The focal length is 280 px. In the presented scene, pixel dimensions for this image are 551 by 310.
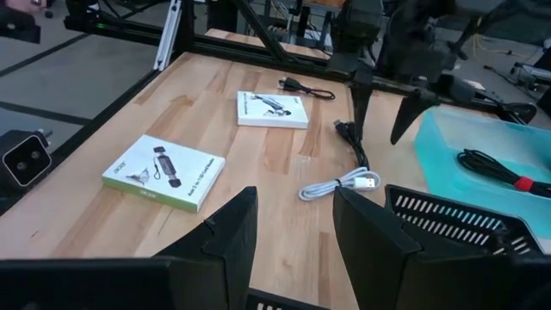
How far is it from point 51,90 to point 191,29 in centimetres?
198.4

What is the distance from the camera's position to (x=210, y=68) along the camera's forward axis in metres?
0.595

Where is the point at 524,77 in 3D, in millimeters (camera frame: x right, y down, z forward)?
(2752, -851, 3085)

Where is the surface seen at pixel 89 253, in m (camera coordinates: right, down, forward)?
(-0.173, 0.092, 0.261)

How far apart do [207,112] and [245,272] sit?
1.346 feet

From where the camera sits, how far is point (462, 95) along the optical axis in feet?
1.134

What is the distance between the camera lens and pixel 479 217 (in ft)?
1.016

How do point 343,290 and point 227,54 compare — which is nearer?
point 343,290

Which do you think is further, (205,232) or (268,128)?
(268,128)

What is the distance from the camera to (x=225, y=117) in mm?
464

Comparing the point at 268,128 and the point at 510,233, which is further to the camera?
the point at 268,128

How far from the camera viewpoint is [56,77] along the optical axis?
84.05 inches

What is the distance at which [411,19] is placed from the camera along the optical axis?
32.1 cm

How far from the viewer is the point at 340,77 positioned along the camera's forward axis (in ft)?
2.067

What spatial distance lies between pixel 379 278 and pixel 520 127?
1.773ft

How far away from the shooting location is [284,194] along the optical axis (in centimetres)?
35.5

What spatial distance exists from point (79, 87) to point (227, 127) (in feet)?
7.181
